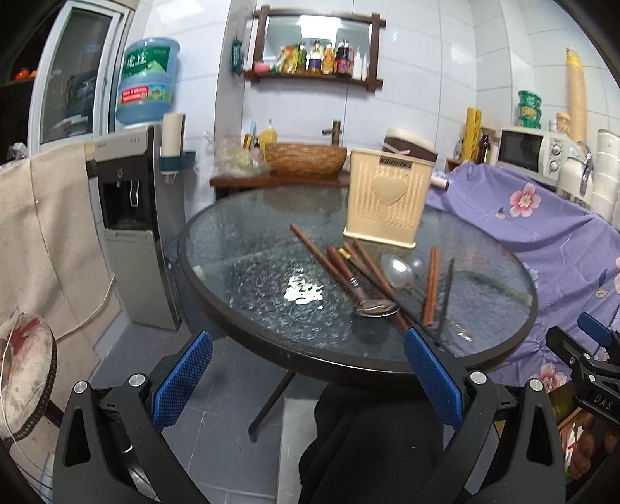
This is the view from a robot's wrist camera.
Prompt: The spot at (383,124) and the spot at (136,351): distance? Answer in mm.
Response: 1808 millimeters

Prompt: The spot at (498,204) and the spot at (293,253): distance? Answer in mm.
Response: 961 millimeters

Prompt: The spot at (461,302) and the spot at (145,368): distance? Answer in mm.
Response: 1166 millimeters

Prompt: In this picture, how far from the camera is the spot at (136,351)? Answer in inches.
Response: 34.2 inches

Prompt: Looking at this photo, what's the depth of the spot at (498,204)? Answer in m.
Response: 0.767 meters

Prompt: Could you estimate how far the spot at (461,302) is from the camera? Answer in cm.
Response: 26.7 centimeters

